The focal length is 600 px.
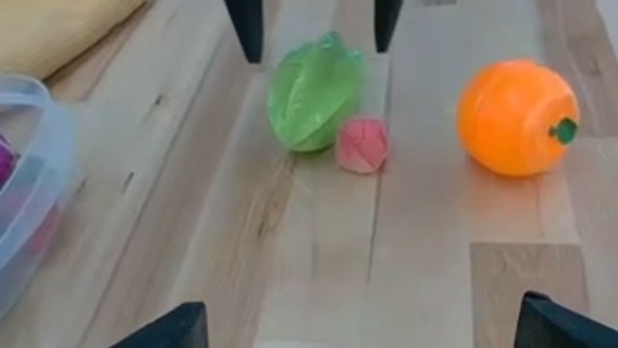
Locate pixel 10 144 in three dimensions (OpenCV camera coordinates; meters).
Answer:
(-0.155, -0.015, 0.307)

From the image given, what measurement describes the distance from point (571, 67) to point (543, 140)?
0.115 meters

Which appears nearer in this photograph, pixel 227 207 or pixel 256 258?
pixel 256 258

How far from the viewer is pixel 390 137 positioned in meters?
0.339

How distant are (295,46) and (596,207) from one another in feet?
0.767

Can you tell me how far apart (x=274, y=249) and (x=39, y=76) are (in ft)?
0.816

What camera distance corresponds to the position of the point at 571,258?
0.260 meters

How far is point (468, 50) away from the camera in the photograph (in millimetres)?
397

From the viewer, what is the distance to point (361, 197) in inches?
12.04

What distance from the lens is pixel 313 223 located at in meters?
0.296

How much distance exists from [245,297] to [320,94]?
117mm

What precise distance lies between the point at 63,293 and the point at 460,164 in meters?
0.210

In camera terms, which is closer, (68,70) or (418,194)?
(418,194)

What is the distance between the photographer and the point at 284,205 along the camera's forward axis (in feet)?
1.012

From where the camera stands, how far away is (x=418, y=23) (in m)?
0.433

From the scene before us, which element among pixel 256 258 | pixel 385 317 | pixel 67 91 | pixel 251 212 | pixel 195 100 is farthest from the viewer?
pixel 67 91

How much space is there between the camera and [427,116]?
0.350 metres

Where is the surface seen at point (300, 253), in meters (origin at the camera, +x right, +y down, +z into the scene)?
(-0.004, 0.038, 0.282)

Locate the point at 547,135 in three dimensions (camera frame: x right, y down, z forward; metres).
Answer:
(0.109, -0.017, 0.277)

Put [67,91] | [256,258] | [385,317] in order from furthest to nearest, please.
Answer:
[67,91] → [256,258] → [385,317]

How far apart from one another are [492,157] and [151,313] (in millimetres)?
175

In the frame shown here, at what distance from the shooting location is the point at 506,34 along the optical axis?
0.406m

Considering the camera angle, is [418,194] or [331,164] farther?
[331,164]
